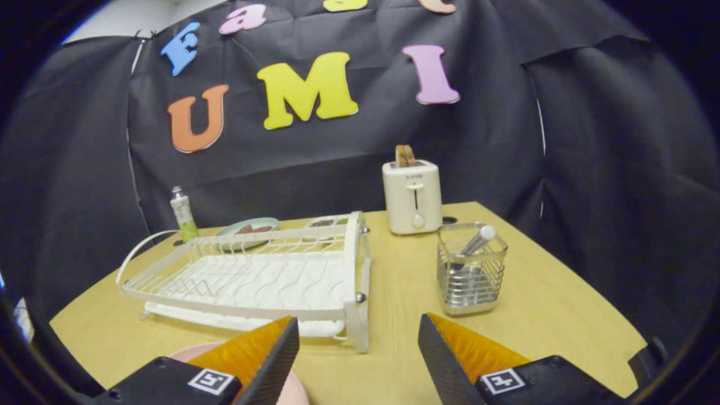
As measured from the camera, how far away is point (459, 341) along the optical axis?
96 mm

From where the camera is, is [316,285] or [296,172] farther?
[296,172]

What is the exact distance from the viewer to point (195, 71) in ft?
2.505

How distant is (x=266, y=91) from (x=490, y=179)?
91.3cm

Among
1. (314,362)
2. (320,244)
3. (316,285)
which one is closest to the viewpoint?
(314,362)

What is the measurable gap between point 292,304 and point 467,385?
0.317 metres

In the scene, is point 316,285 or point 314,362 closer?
point 314,362

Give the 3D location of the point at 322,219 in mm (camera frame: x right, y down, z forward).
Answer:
(-125, 63, 826)

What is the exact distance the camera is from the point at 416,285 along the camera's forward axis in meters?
0.369

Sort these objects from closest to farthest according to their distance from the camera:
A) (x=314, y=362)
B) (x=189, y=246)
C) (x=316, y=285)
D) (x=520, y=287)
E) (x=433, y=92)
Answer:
1. (x=314, y=362)
2. (x=520, y=287)
3. (x=316, y=285)
4. (x=189, y=246)
5. (x=433, y=92)

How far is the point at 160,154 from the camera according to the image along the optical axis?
0.843 m

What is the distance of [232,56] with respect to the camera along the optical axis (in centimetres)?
75.9

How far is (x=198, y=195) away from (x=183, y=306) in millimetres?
807

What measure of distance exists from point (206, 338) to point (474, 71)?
3.739 feet

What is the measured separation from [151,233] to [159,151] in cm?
44.9

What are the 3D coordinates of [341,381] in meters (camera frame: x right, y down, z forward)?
(-0.019, 0.201, 0.183)

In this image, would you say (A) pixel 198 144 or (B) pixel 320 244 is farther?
(A) pixel 198 144

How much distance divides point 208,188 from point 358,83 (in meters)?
0.743

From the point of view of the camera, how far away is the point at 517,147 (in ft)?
2.591

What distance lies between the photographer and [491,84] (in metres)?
0.750

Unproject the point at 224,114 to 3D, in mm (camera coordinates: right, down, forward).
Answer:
(-530, -410, 819)

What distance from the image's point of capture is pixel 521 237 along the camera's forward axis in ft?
1.481

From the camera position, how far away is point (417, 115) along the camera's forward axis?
2.638 ft
